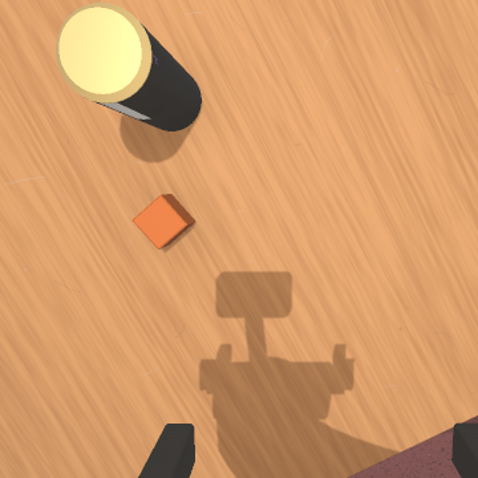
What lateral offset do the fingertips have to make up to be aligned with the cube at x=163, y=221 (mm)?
Probably 116 mm to the left.
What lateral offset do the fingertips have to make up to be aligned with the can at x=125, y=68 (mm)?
Probably 102 mm to the left.
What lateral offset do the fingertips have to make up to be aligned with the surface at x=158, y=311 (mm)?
Probably 135 mm to the left.
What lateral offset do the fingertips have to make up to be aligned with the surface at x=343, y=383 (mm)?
Probably 37 mm to the right.
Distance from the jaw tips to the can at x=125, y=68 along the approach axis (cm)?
Estimated 11.2 cm.
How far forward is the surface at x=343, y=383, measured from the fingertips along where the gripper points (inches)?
9.6 in in the pointing direction.
